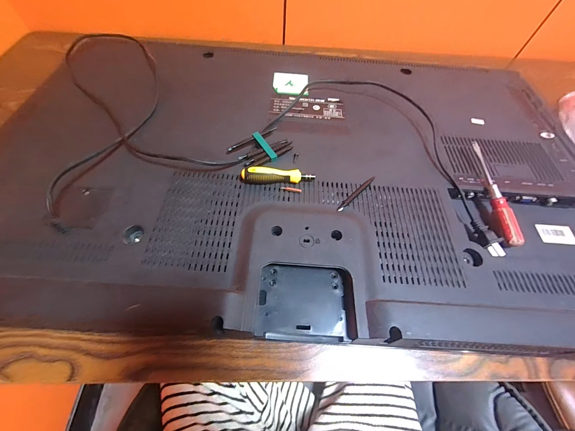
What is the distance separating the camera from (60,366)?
25.0cm

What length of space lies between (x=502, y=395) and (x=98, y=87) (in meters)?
0.83

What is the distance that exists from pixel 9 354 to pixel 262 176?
1.073 ft

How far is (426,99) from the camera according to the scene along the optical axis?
0.46 metres

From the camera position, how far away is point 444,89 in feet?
1.56

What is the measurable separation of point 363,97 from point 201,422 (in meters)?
0.58

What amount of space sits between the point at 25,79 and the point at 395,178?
2.703 feet

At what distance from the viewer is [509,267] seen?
0.29 metres

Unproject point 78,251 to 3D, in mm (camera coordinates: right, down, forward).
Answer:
(-223, 39, 262)

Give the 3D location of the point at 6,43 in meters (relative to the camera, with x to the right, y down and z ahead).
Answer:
(-0.604, -0.369, 0.528)

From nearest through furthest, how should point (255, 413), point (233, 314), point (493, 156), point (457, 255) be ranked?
point (233, 314)
point (457, 255)
point (493, 156)
point (255, 413)

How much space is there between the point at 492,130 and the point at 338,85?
0.27 metres

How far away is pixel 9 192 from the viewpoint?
0.971 feet

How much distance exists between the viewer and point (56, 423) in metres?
0.67

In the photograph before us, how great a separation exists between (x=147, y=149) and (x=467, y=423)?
0.66 m

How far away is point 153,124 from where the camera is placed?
1.181 feet

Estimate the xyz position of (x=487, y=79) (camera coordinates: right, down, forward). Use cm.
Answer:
(40.1, -27.3, 49.4)

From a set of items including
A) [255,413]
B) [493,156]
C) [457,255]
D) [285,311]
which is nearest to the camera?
[285,311]

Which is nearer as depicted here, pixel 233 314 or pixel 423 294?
pixel 233 314

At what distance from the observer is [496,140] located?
1.277ft

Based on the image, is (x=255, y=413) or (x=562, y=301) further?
(x=255, y=413)

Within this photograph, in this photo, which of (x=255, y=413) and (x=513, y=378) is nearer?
(x=513, y=378)

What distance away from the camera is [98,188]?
305 millimetres
